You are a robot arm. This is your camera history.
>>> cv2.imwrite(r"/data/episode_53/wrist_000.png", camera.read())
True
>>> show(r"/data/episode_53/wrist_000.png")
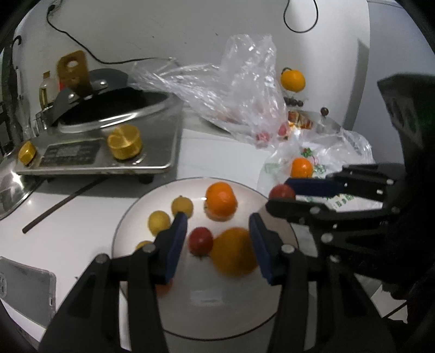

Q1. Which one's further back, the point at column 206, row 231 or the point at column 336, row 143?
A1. In this photo, of the point at column 206, row 231 and the point at column 336, row 143, the more distant one is the point at column 336, row 143.

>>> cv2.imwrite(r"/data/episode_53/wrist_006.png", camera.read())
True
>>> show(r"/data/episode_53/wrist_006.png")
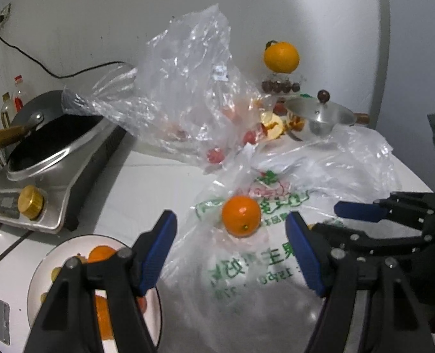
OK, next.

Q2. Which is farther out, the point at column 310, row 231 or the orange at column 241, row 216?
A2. Comparing the point at column 310, row 231 with the orange at column 241, row 216, the object at greater depth is the orange at column 241, row 216.

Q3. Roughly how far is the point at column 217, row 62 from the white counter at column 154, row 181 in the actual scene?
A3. The actual distance between the point at column 217, row 62 and the white counter at column 154, row 181 is close to 22.7 cm.

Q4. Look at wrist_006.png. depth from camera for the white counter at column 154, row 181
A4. Along the camera's viewing axis, the white counter at column 154, row 181 is 31.3 cm out.

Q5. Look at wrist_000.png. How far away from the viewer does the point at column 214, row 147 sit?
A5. From the lens, the point at column 214, row 147 is about 34.1 cm away.

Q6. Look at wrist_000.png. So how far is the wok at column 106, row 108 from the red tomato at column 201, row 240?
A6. The distance separating the wok at column 106, row 108 and the red tomato at column 201, row 240 is roughly 26.9 cm.

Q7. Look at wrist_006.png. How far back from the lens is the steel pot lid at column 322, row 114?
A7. From where the picture was taken, the steel pot lid at column 322, row 114 is about 35.8 cm away.

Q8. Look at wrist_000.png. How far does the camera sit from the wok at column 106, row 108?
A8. The z-distance from the camera to the wok at column 106, row 108 is 23.1 cm.

